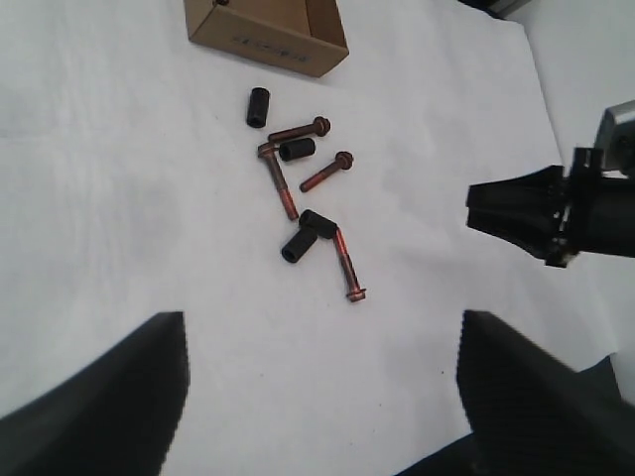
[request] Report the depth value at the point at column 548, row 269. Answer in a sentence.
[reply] The depth at the point at column 548, row 269 is 28.2 inches.
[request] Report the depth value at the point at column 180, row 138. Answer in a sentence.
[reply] The depth at the point at column 180, row 138 is 15.6 inches.
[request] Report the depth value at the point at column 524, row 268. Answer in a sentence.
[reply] The depth at the point at column 524, row 268 is 26.7 inches.
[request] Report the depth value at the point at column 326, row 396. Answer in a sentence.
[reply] The depth at the point at column 326, row 396 is 16.5 inches.
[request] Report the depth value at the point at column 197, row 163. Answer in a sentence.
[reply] The depth at the point at column 197, row 163 is 15.7 inches.
